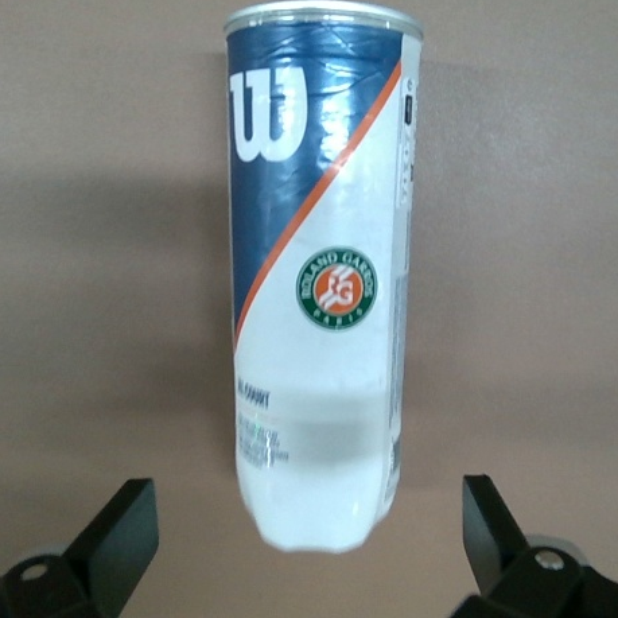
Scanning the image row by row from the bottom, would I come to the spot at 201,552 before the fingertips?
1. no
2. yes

2. yes

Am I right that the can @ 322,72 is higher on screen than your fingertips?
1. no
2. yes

2. yes

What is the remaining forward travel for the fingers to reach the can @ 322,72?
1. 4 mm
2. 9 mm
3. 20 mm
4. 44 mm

3. 20 mm

